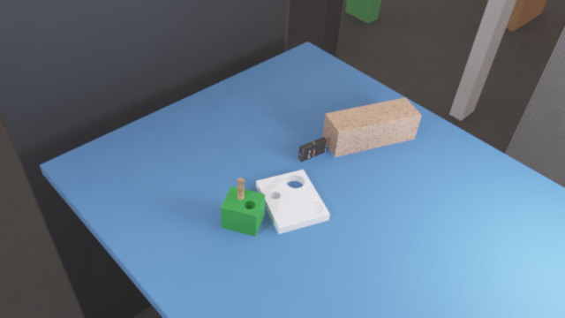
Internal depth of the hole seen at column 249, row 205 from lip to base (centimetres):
1.7
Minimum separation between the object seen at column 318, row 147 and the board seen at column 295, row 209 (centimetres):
3.8
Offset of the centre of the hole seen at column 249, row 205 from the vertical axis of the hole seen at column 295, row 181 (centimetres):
13.3
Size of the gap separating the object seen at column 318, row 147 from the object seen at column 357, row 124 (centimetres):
1.3
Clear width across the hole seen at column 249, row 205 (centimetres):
2.0
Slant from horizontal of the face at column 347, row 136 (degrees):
90
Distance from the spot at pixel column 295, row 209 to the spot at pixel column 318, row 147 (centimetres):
17.7
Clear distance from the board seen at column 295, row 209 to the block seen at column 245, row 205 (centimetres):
0.9
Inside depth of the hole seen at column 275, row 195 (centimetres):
1.3
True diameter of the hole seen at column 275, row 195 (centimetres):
2.1
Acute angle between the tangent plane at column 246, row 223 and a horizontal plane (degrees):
90
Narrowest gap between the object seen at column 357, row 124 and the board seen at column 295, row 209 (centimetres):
9.1
